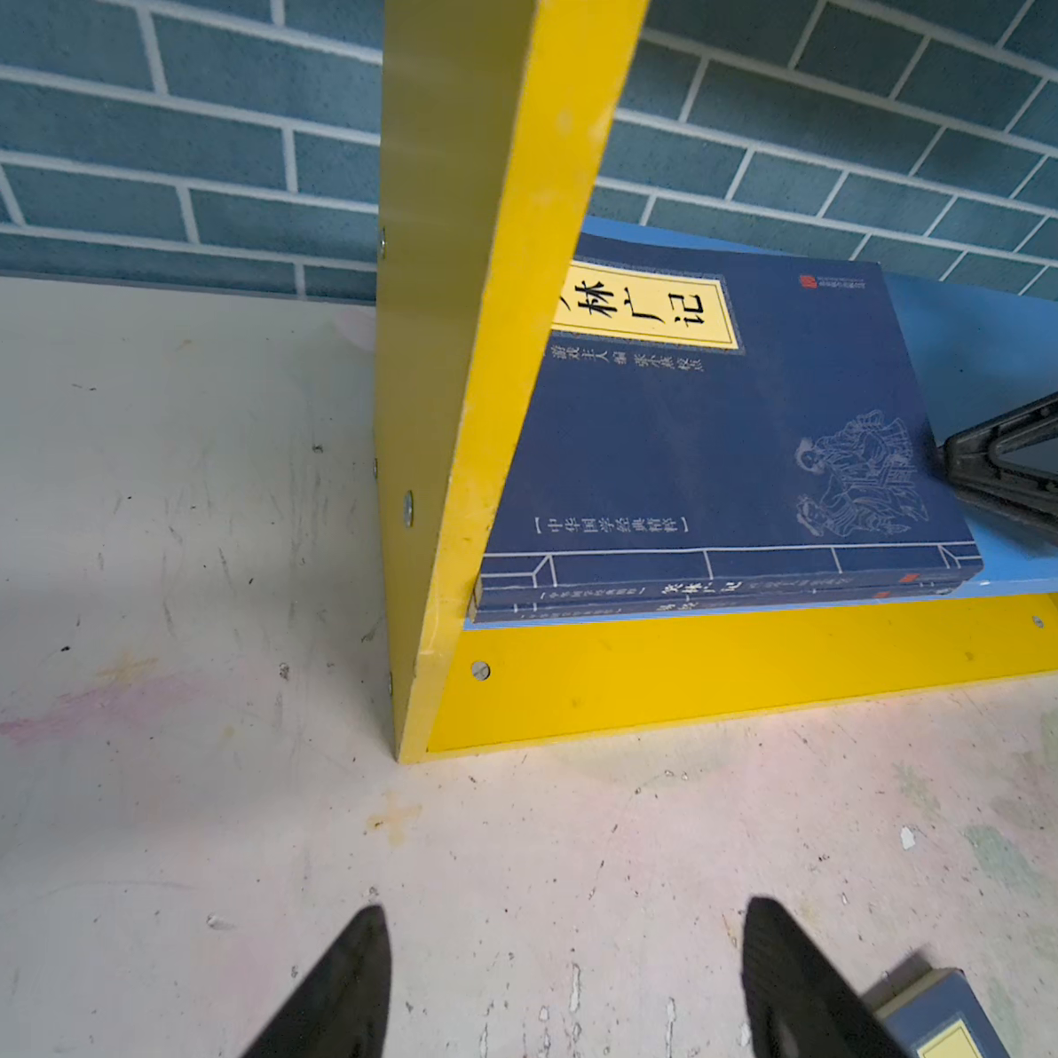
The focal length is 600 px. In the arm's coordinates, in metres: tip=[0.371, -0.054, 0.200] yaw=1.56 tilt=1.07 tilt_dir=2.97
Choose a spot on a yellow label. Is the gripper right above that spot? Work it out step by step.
Yellow label: at (631, 304)
Going straight down, the gripper lands at: (428, 980)
Gap right in the image ≈ 0.030 m
Gap up in the image ≈ 0.182 m
Image right, in the arm's axes = (cos(yaw), sin(yaw)) = (cos(1.56), sin(1.56)) = (0.011, 1.000)
Image up, in the arm's axes = (-sin(yaw), cos(yaw)) = (-1.000, 0.011)
Move = gap right × image right + gap up × image up = 0.030 × (0.011, 1.000) + 0.182 × (-1.000, 0.011) = (-0.182, 0.032) m
Goal = tip + move = (0.371, -0.054) + (-0.182, 0.032) = (0.189, -0.022) m
Length of the move = √((-0.182)² + 0.032²) = 0.185 m
Lined up (within 0.02 m)? 0.185 ≥ 0.02, so no
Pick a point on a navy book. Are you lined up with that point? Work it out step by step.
Navy book: at (721, 463)
Going straight down, the gripper lands at: (428, 980)
Gap right in the image ≈ 0.061 m
Gap up in the image ≈ 0.127 m
Image right, in the arm's axes = (cos(yaw), sin(yaw)) = (cos(1.56), sin(1.56)) = (0.011, 1.000)
Image up, in the arm's axes = (-sin(yaw), cos(yaw)) = (-1.000, 0.011)
Move = gap right × image right + gap up × image up = 0.061 × (0.011, 1.000) + 0.127 × (-1.000, 0.011) = (-0.126, 0.062) m
Goal = tip + move = (0.371, -0.054) + (-0.126, 0.062) = (0.245, 0.008) m
Length of the move = √((-0.126)² + 0.062²) = 0.140 m
Lined up (within 0.02 m)? 0.140 ≥ 0.02, so no
